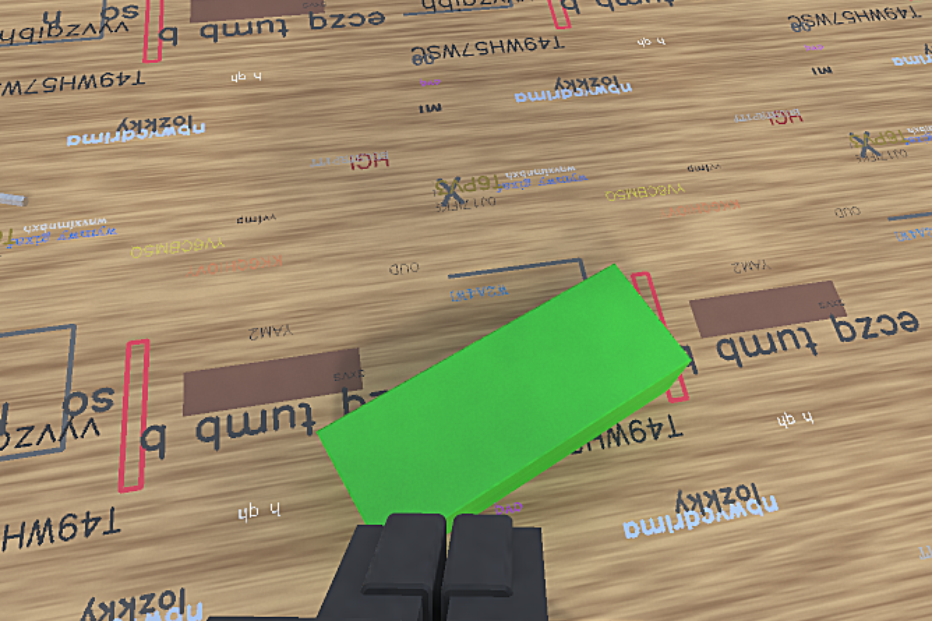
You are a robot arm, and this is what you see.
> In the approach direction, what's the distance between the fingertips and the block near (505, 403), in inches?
Around 4.4 in to go.
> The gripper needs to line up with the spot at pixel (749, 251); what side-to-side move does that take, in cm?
10.8 cm right, roughly.
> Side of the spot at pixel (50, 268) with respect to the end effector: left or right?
left
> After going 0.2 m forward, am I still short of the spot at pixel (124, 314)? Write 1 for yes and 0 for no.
0
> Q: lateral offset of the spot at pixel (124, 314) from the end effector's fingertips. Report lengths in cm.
Close to 13.3 cm left.
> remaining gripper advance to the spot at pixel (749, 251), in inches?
That'd be 7.5 in.
